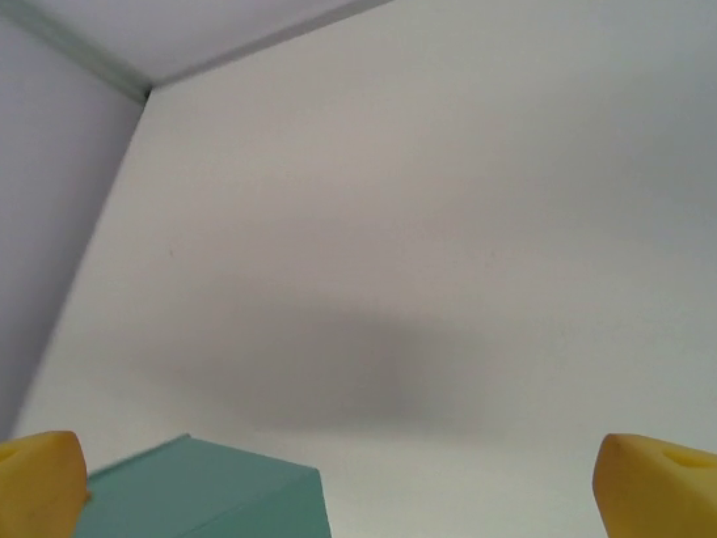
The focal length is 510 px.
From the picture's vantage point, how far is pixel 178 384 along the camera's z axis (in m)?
0.504

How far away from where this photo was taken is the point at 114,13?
28.00 inches

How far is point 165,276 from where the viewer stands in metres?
0.591

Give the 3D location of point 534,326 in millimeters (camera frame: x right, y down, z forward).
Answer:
(105, 35, 312)

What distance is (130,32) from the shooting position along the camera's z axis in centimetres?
75.1

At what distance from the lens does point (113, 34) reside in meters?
0.763

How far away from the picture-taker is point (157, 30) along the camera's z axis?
73.3 cm

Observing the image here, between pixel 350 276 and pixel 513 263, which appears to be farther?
pixel 350 276

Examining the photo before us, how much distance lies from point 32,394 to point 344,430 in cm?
56.9

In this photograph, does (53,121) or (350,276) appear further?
(53,121)

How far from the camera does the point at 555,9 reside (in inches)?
15.04

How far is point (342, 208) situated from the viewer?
449 mm

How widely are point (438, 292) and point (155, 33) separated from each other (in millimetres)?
640

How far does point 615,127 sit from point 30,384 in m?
0.819

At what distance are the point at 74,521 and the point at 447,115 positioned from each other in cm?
38.3

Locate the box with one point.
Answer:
(213, 516)

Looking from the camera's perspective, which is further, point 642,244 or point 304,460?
point 304,460

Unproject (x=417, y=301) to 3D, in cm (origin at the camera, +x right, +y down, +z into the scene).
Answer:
(4.2, 2.3, 36.8)
